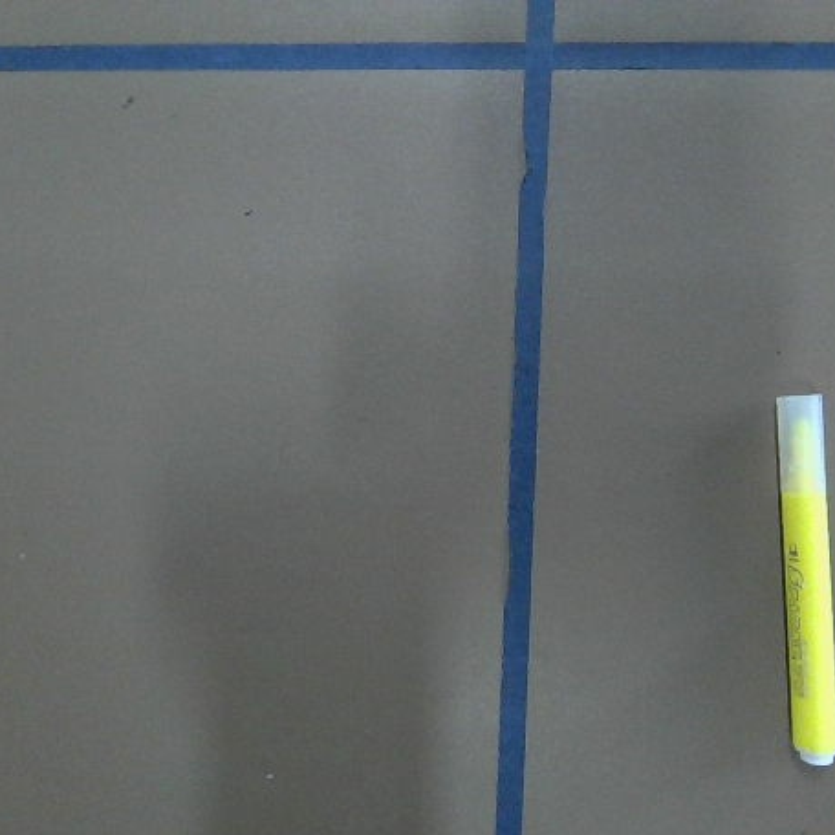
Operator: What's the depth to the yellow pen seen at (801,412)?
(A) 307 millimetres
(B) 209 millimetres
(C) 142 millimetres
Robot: A
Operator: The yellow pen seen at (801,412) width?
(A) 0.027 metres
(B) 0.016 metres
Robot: B
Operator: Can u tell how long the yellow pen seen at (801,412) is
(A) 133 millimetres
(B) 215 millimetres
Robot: A
